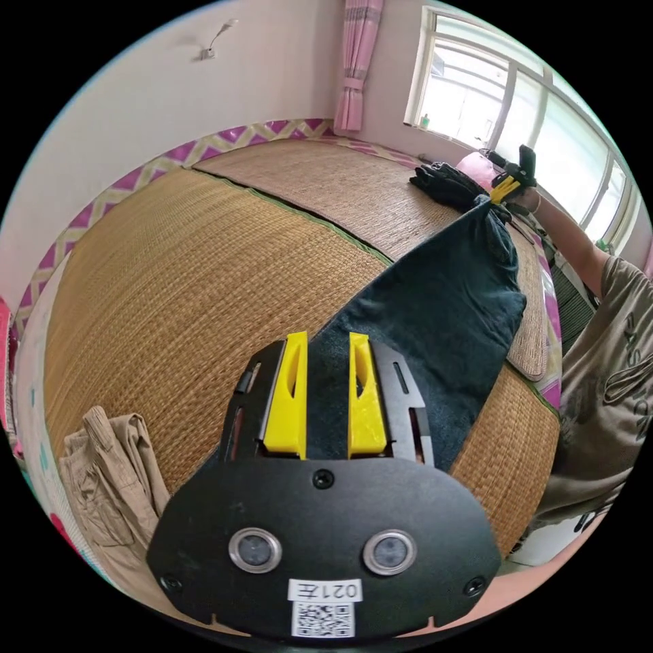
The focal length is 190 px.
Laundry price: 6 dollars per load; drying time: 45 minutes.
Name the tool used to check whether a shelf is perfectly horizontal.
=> A spirit level
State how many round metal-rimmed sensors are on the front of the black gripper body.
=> There are two round metal-rimmed sensors.
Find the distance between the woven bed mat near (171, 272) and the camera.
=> 29.0 centimetres.
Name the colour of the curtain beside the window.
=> Pink
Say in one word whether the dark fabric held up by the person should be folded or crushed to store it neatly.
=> Folded
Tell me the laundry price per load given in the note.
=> The laundry price is 6 dollars per load.
